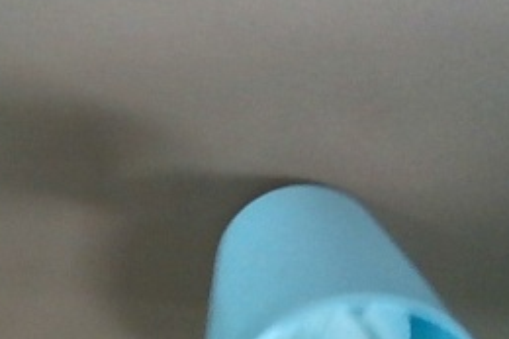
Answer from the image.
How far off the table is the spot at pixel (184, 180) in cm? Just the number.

0.0

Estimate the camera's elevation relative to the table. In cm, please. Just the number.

23.5

